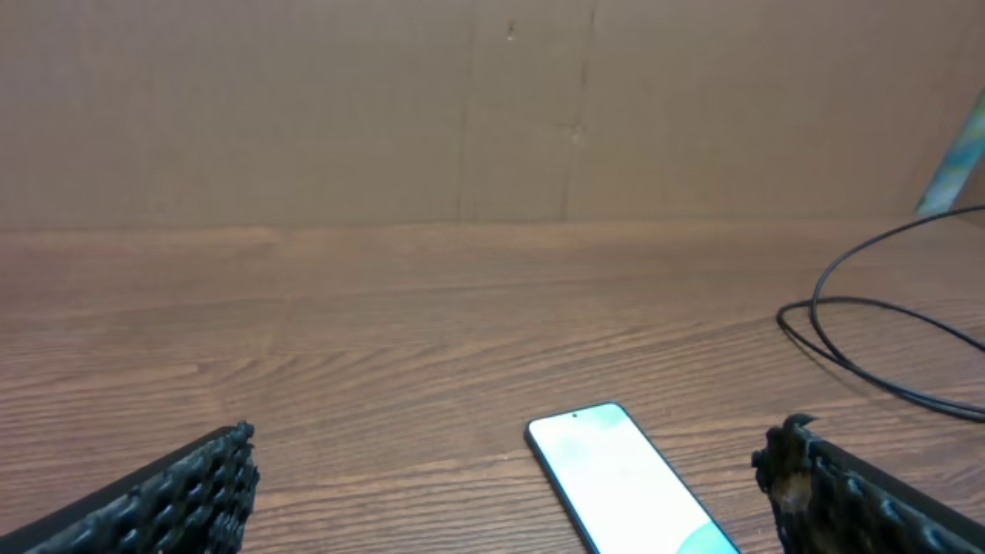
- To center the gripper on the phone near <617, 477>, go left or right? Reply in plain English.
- In the photo, the phone near <617, 477> is found to the right of the gripper.
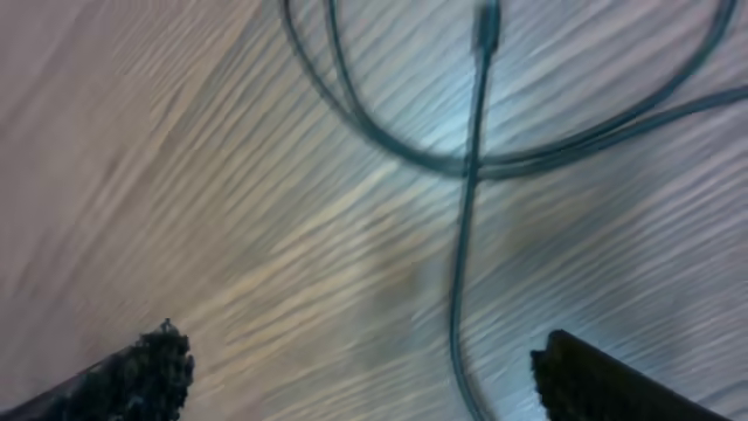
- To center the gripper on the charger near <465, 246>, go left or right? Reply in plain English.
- In the photo, the charger near <465, 246> is found to the right of the gripper.
